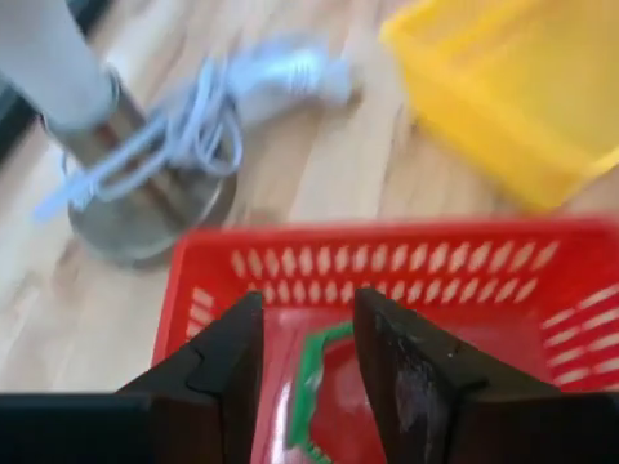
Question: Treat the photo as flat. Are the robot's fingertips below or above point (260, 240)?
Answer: Below.

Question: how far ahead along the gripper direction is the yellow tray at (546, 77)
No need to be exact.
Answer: 0.14 metres.

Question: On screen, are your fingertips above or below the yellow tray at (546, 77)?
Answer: Below.

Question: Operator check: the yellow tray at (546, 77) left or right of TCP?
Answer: Right.

